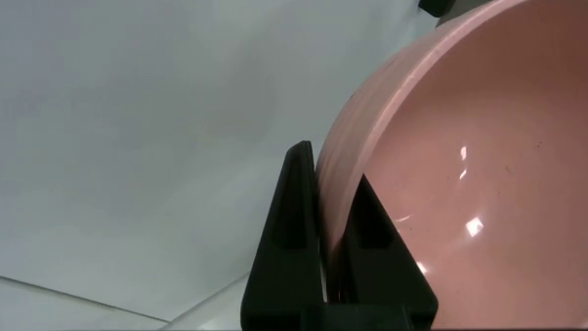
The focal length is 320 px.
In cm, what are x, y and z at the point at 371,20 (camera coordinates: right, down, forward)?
(5.6, -10.4, 23.1)

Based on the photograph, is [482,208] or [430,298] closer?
[430,298]

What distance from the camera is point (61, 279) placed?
0.226 meters

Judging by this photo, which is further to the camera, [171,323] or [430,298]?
[171,323]

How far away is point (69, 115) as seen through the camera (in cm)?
14.4

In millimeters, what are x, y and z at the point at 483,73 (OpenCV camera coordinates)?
(80, -38, 133)

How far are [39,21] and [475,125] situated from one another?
184mm

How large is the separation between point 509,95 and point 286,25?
0.120 metres

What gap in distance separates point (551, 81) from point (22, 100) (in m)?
0.217

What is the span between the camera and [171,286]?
35.5 cm

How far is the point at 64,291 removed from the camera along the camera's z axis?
0.239 meters

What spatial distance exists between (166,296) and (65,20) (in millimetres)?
328

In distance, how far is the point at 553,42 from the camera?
4.74 inches

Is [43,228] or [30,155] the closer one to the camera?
[30,155]

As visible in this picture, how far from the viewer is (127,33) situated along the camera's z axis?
0.440 ft

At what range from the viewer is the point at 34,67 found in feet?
0.402

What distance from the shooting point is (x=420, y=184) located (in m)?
0.159
